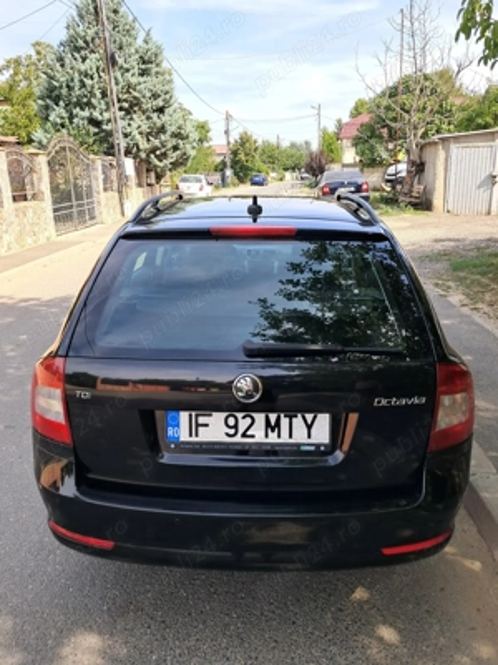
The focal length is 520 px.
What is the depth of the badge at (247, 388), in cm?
157.5
